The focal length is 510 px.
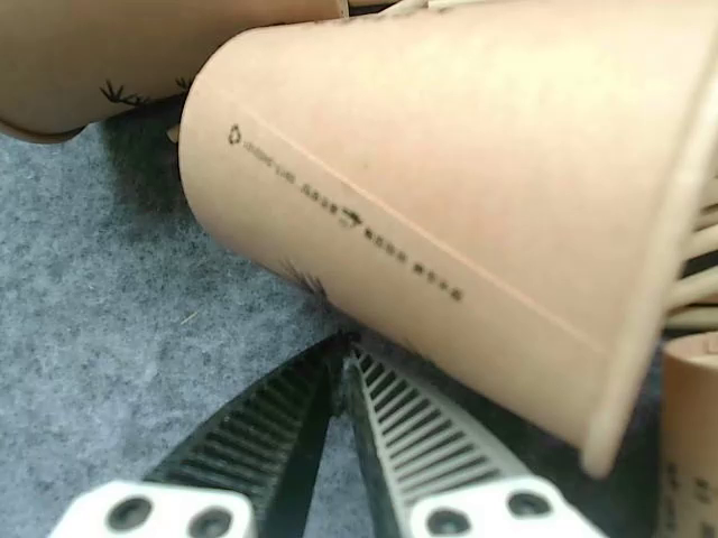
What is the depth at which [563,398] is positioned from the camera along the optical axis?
0.217 ft

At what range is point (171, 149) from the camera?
0.159 meters

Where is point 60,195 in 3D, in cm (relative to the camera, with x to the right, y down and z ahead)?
(-9.7, -2.4, 16.6)

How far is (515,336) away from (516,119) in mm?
28

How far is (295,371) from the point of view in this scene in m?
0.115

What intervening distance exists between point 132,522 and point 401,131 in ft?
0.225

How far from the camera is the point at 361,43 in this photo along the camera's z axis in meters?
0.082

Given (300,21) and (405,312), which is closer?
(405,312)

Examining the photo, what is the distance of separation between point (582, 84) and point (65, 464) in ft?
0.564

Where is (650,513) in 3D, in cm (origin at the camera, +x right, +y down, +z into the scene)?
(6.9, 5.8, 12.0)

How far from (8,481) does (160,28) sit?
0.482 ft

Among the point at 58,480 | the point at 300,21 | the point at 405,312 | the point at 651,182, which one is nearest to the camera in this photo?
the point at 651,182

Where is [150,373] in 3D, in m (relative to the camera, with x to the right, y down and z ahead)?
(-0.062, 0.032, 0.152)

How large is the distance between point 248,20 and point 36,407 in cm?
13.4

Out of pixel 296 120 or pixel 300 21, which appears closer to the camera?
pixel 296 120

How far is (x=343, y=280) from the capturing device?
0.086 metres

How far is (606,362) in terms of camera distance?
61mm

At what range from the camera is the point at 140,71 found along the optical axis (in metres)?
0.119

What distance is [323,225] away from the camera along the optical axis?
0.272 feet

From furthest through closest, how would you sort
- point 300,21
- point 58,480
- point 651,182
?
1. point 58,480
2. point 300,21
3. point 651,182

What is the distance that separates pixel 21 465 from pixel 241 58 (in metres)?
0.147

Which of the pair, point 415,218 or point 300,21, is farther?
point 300,21

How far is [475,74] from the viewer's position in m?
0.069
